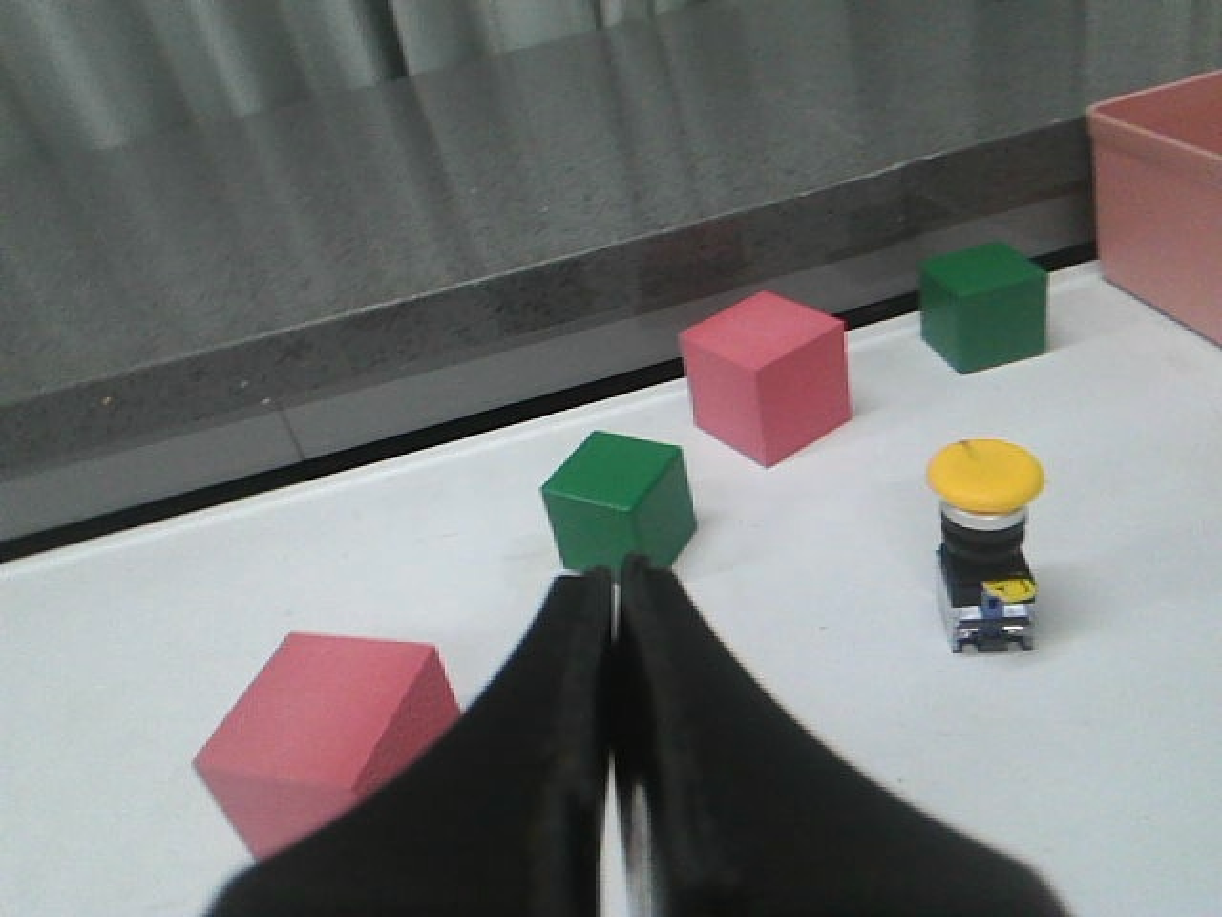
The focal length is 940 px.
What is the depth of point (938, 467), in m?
0.338
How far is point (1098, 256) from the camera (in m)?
0.548
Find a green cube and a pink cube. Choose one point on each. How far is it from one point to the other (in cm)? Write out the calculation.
Green cube: pixel (982, 295), depth ≈ 48.0 cm
Pink cube: pixel (766, 363), depth ≈ 44.7 cm
Gap across the image ≈ 12.0 cm
Depth gap = 48.0 − 44.7 = 3.3 cm
Distance = √(gap across the image² + depth gap²) = √(12.0² + 3.3²) = 12.4 cm
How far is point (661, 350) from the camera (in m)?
0.560
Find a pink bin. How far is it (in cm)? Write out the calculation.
Location: (1156, 138)
Opposite edges: (1155, 88), (1155, 304)
Apparent span = 304 − 88 = 216 px
Real span ≈ 11.3 cm
Depth = focal length × real span ÷ apparent span = 940 × 11.3 ÷ 216 = 49.2 cm
